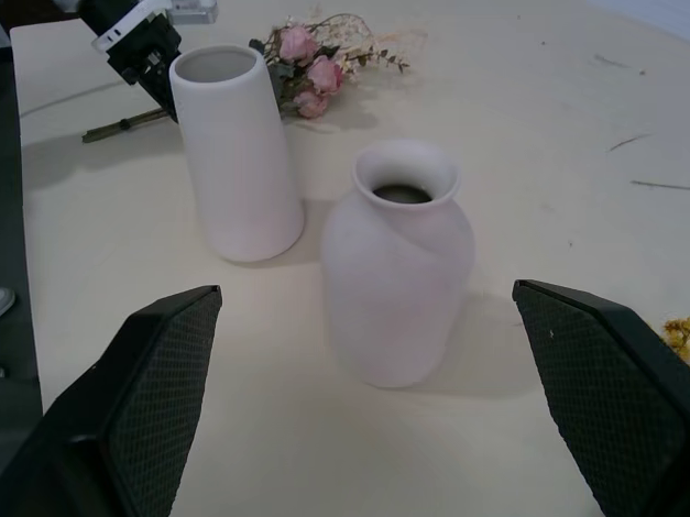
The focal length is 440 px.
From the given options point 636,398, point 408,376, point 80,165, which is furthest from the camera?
point 80,165

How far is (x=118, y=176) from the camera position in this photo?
1.301 ft

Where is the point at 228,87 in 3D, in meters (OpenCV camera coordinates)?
(-0.065, -0.095, 0.238)

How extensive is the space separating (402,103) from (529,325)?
0.425 meters

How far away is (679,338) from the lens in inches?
10.67

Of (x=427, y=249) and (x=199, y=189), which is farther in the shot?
(x=199, y=189)

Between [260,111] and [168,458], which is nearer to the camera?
[168,458]

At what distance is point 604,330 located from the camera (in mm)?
71

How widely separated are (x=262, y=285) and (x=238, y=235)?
0.040 metres

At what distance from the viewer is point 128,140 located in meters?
0.432

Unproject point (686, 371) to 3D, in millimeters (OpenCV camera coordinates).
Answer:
(49, 16, 63)

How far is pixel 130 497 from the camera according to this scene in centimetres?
5.9

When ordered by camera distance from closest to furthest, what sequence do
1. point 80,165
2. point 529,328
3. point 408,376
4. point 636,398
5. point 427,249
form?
point 636,398 → point 529,328 → point 427,249 → point 408,376 → point 80,165

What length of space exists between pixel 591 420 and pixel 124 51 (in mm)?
403

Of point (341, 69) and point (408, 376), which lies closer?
point (408, 376)

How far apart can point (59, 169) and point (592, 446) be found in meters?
0.467

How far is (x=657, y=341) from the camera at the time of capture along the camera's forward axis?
0.069 metres

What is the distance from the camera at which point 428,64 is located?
537mm

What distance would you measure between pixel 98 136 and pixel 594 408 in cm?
48.1

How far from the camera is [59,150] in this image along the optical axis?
1.380 feet

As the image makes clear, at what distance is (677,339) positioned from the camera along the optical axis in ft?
0.892

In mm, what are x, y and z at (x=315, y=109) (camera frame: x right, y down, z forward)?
(-30, -150, 435)

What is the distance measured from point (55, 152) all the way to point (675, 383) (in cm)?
50.1
